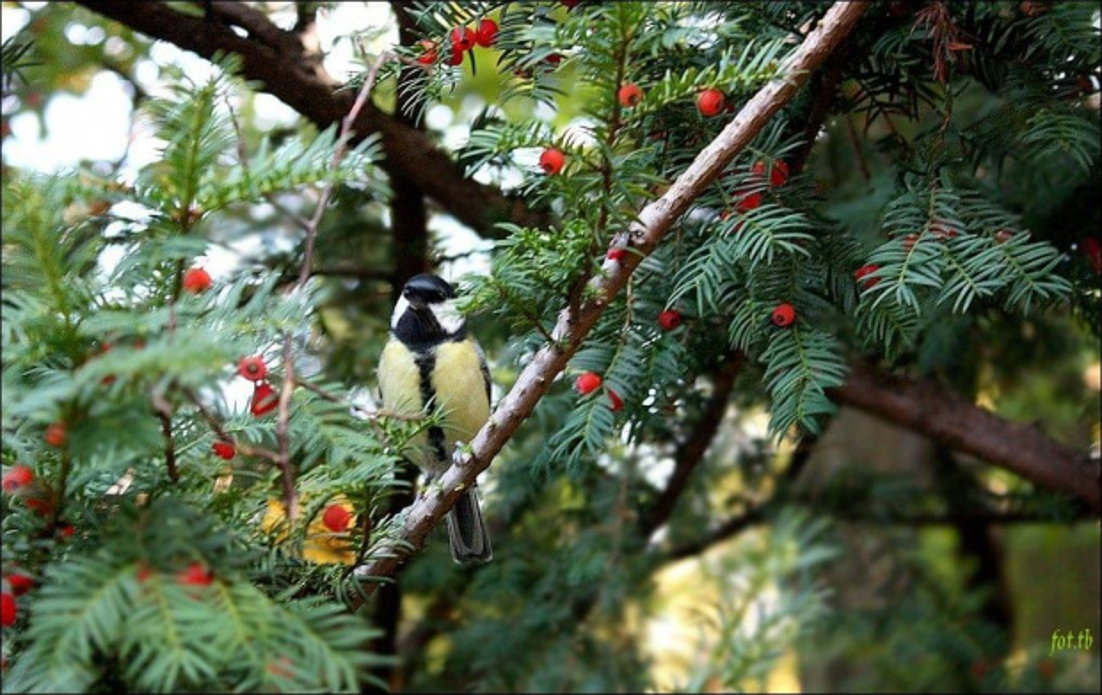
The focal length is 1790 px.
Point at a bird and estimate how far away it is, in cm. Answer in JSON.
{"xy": [438, 388], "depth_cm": 76.5}
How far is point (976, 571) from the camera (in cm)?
110.1
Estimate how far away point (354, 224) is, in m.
0.862
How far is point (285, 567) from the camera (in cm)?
54.7
